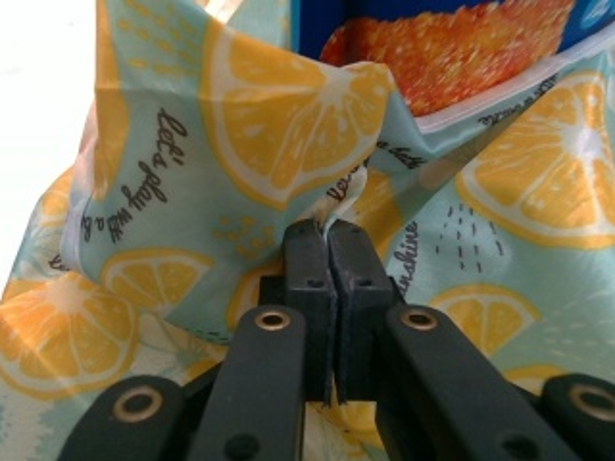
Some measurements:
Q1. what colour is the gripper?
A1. the gripper is black.

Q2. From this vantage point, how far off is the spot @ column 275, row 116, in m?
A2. 0.082

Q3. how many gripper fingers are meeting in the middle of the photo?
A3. there are two gripper fingers meeting in the middle.

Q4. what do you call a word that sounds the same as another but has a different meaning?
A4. a homophone

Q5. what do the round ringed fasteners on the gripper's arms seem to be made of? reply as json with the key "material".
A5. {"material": "metal"}

